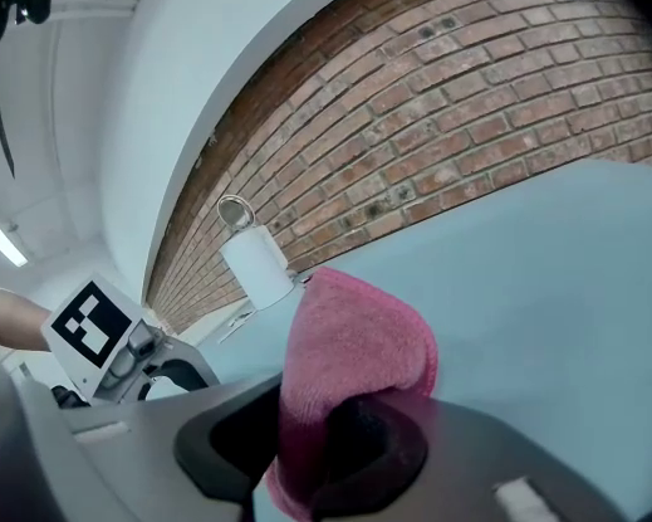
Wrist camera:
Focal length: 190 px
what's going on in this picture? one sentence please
a gripper with dark fingertips is holding a pink cloth over a pale blue surface, with a white container, a brick wall and another device with a black and white marker in the background.

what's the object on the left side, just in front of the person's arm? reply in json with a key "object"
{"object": "a grey device with a square black and white marker on a white panel"}

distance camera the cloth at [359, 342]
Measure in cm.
8.5 centimeters

